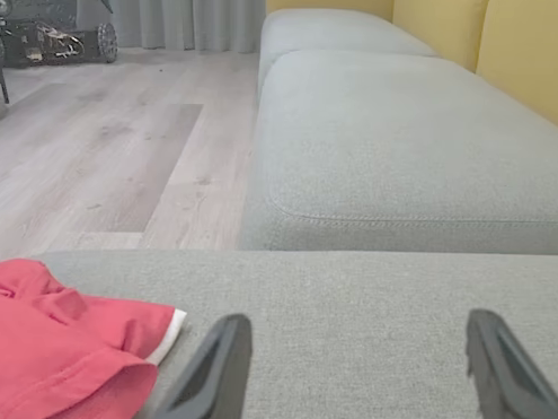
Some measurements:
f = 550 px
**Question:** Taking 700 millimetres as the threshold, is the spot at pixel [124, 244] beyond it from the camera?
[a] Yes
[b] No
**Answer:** [a]

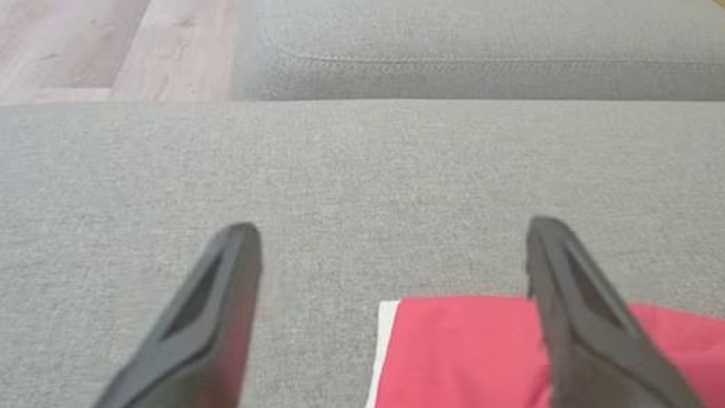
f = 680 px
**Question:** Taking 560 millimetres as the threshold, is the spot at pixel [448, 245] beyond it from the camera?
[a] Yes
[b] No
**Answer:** [b]

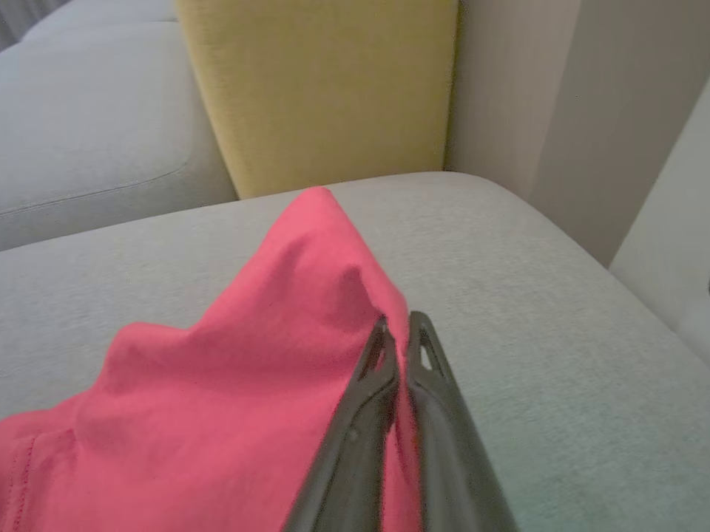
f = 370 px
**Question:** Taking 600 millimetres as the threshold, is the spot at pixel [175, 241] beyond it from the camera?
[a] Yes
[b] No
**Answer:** [b]

